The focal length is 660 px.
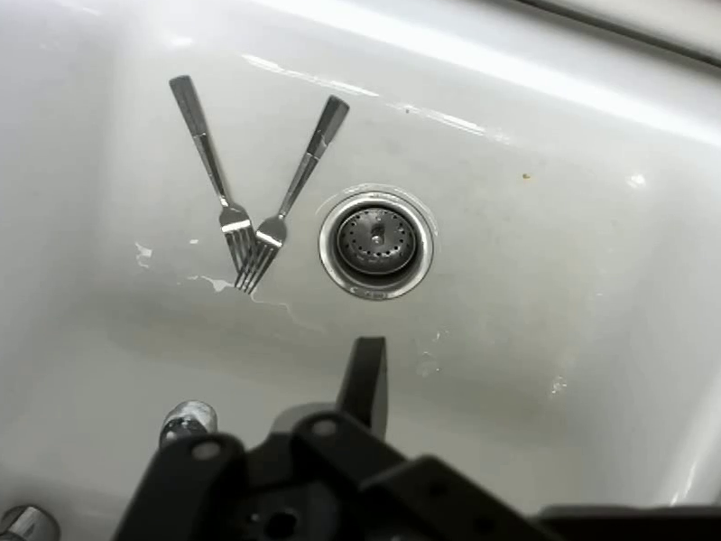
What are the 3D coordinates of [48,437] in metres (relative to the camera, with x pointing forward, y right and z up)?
(0.589, -0.259, -0.141)

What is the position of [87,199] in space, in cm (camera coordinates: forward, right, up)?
(63.3, -24.2, 6.4)

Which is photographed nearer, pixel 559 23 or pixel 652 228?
pixel 559 23

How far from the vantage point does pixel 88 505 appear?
568mm

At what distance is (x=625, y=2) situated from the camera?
1.323 feet

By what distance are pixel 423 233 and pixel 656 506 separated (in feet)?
1.06

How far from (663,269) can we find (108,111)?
50.1cm

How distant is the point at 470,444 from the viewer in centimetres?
66.1

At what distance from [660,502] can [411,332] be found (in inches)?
11.16

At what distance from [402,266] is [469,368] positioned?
0.13 metres

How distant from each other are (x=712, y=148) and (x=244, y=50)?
0.40 m

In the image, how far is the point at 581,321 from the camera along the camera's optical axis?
61.6cm

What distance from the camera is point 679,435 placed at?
0.51m

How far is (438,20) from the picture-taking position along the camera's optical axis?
16.17 inches

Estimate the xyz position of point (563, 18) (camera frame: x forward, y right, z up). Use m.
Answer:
(0.410, 0.129, 0.160)

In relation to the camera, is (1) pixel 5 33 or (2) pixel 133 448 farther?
(2) pixel 133 448

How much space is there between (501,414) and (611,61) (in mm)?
383

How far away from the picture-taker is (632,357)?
0.57m

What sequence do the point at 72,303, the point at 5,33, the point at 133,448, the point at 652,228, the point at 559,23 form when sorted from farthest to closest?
the point at 72,303 > the point at 133,448 > the point at 652,228 > the point at 5,33 > the point at 559,23

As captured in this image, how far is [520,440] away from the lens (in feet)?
2.16

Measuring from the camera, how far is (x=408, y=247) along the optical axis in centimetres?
65.7

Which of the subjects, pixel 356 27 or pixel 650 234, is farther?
pixel 650 234

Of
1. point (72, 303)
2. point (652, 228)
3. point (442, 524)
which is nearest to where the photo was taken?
point (442, 524)
